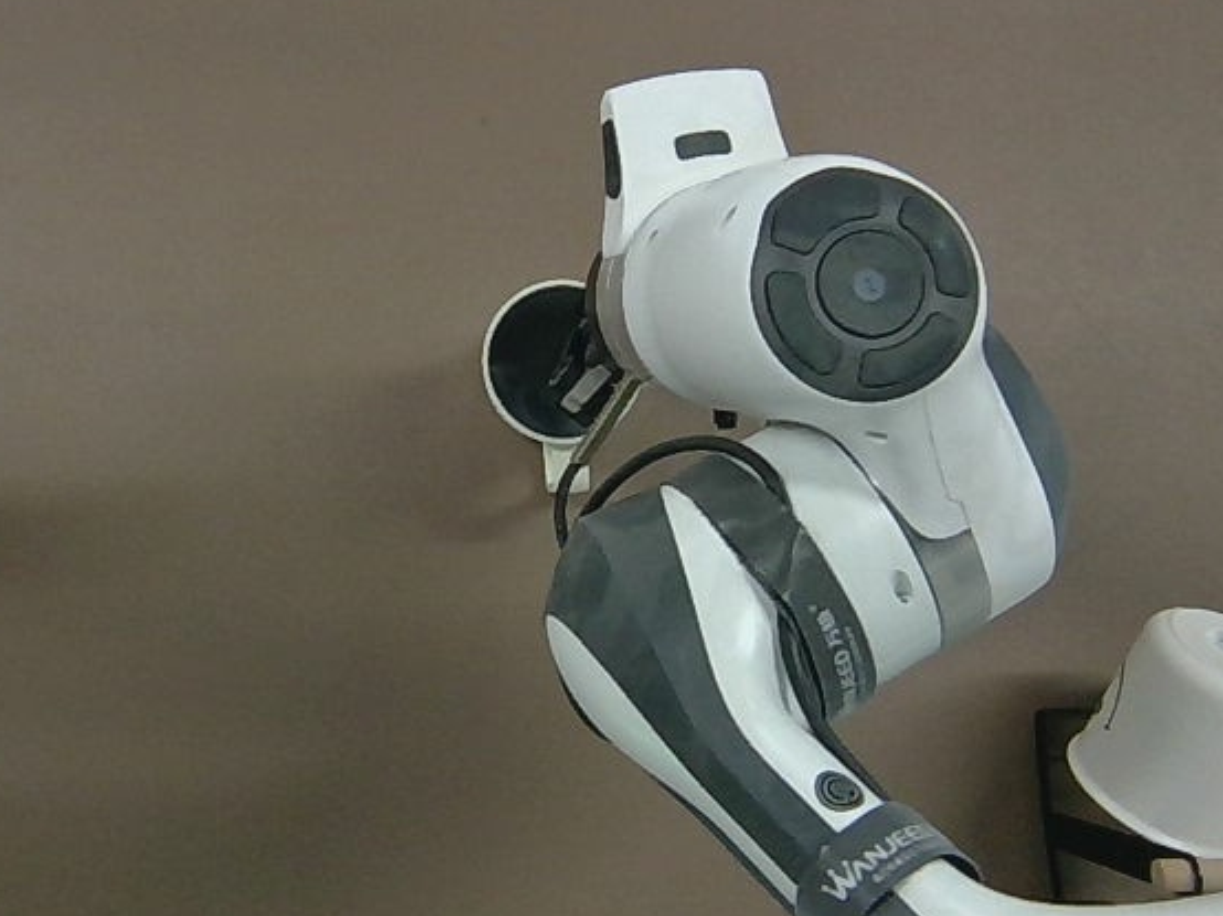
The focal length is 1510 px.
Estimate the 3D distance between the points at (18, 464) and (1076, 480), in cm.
59.7
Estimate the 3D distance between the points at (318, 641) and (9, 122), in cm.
35.1
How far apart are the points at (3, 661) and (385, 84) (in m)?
0.39
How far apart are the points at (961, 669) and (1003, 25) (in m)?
0.37
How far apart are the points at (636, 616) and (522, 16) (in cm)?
51.1
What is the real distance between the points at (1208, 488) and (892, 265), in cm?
50.6
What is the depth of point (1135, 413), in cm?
85.2
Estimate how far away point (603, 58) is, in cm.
88.3
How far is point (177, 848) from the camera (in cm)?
83.8
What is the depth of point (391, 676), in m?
0.85
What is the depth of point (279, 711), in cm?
84.0
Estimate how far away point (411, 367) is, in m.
0.87
